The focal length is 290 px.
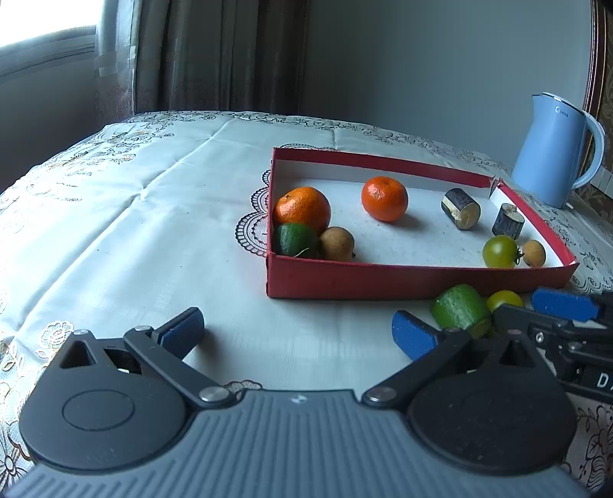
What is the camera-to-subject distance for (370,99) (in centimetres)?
109.4

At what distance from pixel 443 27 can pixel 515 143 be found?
1.832 feet

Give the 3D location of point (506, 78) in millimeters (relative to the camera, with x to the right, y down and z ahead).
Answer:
(818, -651, 766)

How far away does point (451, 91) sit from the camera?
92.0 centimetres

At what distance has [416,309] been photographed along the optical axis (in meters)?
0.173

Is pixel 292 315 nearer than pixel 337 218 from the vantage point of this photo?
Yes

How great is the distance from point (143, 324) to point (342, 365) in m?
0.113

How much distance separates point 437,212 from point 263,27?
1.084 meters

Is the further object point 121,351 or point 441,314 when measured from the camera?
point 441,314

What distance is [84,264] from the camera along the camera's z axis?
16.9 cm

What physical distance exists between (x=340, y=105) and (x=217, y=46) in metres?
0.640

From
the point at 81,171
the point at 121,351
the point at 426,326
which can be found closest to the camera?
the point at 121,351

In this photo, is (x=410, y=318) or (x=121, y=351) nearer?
(x=121, y=351)

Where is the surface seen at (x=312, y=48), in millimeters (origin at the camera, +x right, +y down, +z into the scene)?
(59, -880, 1074)

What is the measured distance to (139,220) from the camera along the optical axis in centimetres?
22.2

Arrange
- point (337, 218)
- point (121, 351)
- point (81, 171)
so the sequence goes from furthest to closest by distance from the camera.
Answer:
point (81, 171), point (337, 218), point (121, 351)

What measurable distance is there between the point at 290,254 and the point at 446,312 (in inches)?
4.05

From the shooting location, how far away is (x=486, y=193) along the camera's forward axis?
0.338 meters

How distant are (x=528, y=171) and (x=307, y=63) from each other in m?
1.055

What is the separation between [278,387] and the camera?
125 mm

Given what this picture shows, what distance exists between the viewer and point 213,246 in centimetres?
20.5

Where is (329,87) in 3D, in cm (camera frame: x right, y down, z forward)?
(13.4, -69.6, 114.3)

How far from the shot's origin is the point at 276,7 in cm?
86.7
